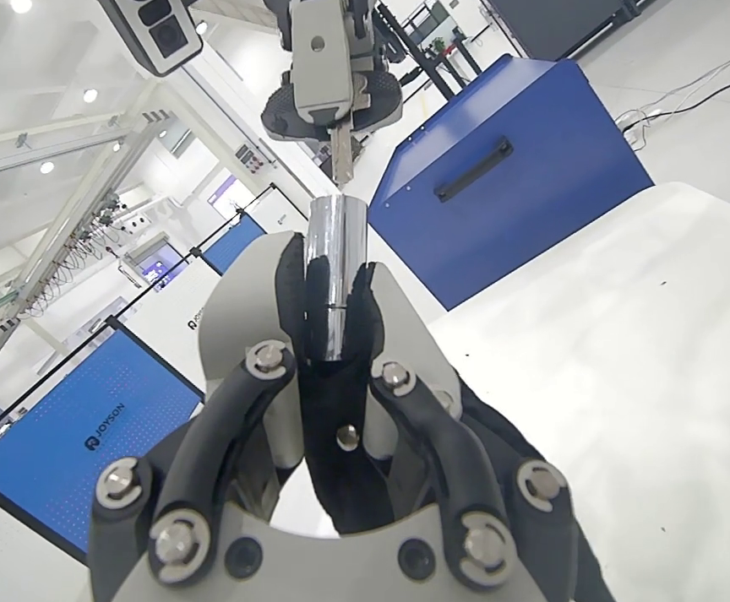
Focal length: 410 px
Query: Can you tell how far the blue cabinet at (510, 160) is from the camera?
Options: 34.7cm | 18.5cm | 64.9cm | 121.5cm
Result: 64.9cm
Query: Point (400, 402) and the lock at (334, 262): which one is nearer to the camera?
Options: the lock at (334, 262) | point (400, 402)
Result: point (400, 402)
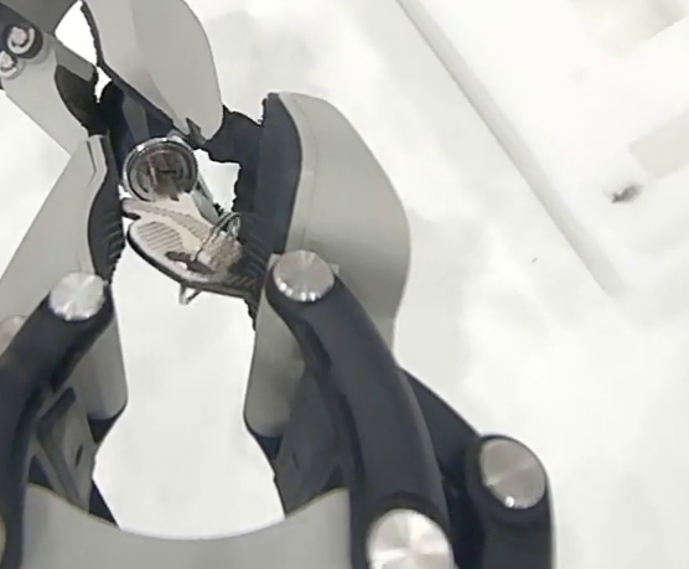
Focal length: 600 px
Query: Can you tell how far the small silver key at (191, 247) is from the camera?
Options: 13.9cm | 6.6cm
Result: 13.9cm
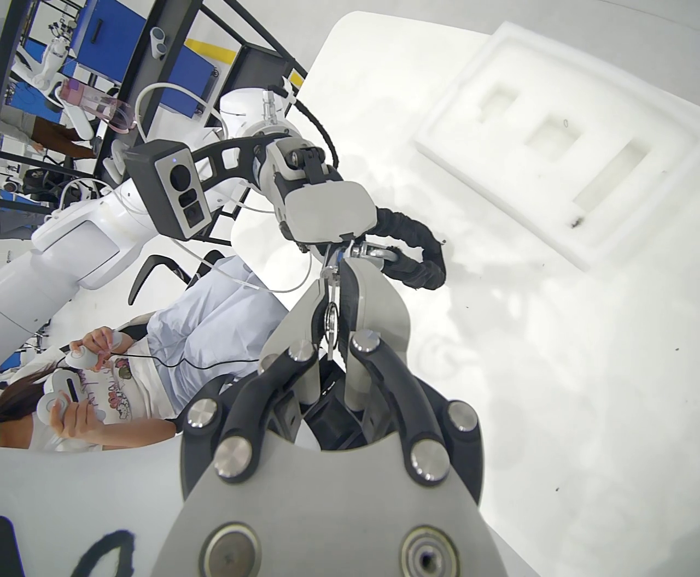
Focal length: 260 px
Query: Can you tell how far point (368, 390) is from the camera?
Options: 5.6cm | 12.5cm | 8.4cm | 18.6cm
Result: 8.4cm
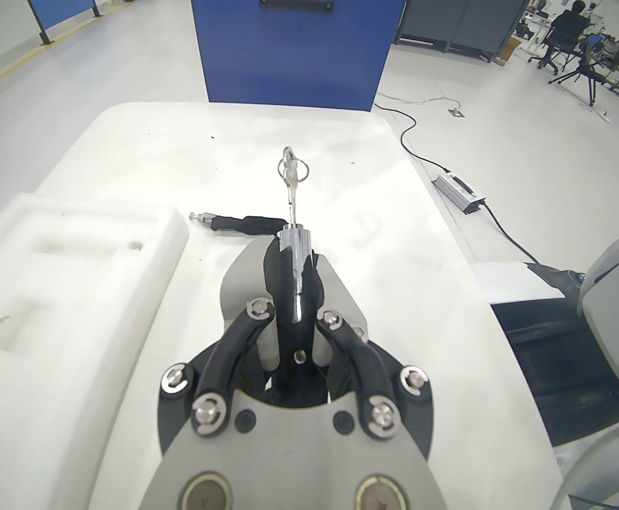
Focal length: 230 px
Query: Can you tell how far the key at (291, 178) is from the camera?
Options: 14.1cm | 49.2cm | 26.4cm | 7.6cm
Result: 14.1cm
